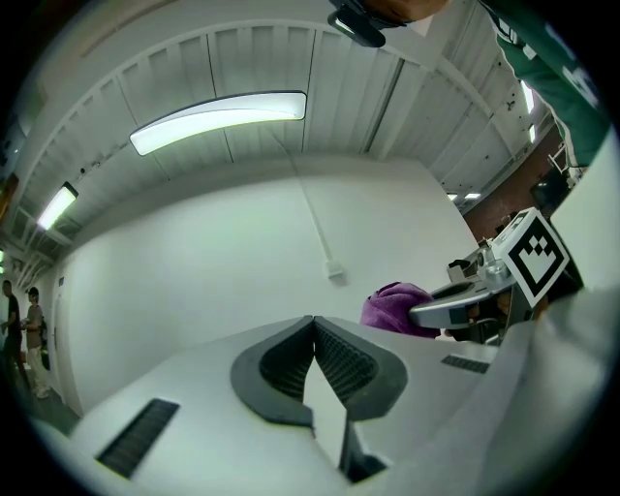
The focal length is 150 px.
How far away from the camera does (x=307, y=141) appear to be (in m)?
1.337

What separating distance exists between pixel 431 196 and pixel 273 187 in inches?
68.06

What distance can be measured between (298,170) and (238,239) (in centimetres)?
81.2

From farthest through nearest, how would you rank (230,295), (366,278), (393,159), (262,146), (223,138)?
1. (393,159)
2. (262,146)
3. (223,138)
4. (366,278)
5. (230,295)

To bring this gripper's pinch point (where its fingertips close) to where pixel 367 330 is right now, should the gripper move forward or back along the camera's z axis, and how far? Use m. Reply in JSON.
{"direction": "back", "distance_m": 0.023}

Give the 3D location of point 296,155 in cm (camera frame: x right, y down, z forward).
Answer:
(-12.4, -91.9, 135.1)

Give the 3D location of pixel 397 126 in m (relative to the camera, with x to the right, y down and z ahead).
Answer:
(0.872, -1.176, 1.070)

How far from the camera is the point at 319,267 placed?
2.824 feet

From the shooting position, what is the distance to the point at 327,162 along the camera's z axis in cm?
134.7

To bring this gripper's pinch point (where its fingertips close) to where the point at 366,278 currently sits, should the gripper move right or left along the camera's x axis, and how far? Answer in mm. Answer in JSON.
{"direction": "right", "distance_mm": 348}

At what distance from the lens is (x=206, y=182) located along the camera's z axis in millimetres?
1096

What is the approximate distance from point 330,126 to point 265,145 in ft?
2.229

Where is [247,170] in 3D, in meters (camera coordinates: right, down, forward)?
(-0.560, -0.679, 1.190)

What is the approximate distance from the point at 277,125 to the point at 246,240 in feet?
3.591

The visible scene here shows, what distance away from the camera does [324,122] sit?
3.850 ft

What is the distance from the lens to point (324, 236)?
956 millimetres

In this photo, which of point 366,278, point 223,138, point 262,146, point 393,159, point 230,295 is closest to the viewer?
point 230,295

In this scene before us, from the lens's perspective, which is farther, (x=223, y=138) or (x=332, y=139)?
(x=332, y=139)

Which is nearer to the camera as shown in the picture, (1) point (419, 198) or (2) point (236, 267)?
(2) point (236, 267)

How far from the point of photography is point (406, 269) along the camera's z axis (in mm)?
910

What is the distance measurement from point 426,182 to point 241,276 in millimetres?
2233

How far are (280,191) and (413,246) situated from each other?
1131 mm

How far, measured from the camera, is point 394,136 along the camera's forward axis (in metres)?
1.196

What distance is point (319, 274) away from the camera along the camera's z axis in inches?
33.18

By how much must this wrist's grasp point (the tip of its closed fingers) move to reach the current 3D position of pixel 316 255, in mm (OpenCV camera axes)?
(36, 7, 785)

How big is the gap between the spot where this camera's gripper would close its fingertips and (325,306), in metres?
0.719

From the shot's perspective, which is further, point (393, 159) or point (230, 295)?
point (393, 159)
